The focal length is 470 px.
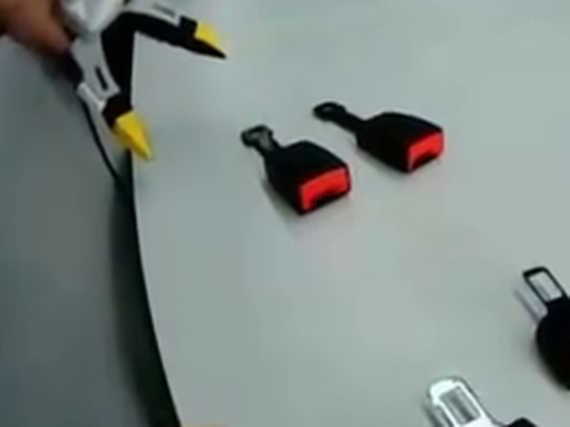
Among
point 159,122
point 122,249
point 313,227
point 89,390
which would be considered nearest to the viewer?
point 89,390

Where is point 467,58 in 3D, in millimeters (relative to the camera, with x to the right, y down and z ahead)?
(236, -217, 576)

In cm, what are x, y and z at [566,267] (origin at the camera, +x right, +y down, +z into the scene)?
(19.1, 3.7, 27.5)

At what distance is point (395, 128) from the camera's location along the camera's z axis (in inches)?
15.45

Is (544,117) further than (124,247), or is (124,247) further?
(544,117)

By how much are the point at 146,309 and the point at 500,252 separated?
0.262 m

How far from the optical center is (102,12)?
343 mm

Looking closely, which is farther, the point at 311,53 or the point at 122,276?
the point at 311,53

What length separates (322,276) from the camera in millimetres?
309

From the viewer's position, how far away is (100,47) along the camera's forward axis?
0.374 meters

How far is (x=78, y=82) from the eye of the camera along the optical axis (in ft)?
1.252

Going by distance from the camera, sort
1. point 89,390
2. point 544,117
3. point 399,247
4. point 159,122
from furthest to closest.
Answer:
point 159,122, point 544,117, point 399,247, point 89,390

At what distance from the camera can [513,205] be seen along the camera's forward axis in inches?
13.04

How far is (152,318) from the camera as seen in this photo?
0.307 meters

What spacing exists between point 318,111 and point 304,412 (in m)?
0.325

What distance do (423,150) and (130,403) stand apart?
29.8 centimetres

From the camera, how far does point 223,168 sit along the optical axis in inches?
16.90

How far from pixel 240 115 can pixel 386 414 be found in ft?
1.204

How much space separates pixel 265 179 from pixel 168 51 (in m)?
0.444

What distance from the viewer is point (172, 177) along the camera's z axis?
432 mm

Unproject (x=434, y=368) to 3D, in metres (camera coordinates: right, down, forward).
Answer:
(0.080, 0.087, 0.239)

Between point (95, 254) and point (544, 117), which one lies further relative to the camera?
point (544, 117)

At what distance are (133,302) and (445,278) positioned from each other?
0.758 ft
